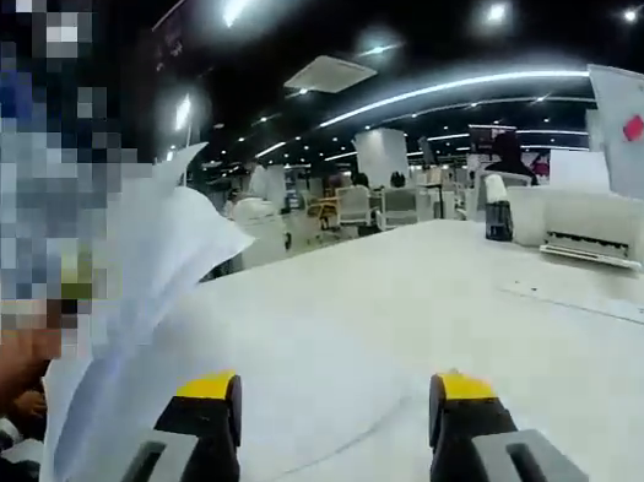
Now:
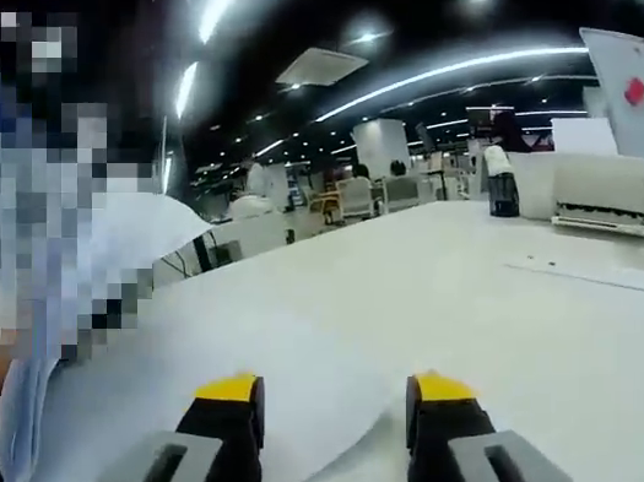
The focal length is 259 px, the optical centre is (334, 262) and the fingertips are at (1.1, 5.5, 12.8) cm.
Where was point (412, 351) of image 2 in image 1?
[414, 356]
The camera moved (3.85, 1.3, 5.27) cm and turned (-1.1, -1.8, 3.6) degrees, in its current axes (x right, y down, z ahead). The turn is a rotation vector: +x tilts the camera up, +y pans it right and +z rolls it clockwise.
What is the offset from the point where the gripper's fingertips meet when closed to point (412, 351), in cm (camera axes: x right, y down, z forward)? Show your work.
Match in image 1: (414, 356)
Lens distortion: too large to triangulate
Depth ~ 16.1 cm
Right of the camera ~ 5.2 cm
Down from the camera ~ 6.0 cm
From the fingertips = (right, down, depth) - fingertips = (5.2, 6.0, 16.1) - (1.1, 5.5, 12.8) = (4.1, 0.5, 3.3) cm
Between the fingers? no
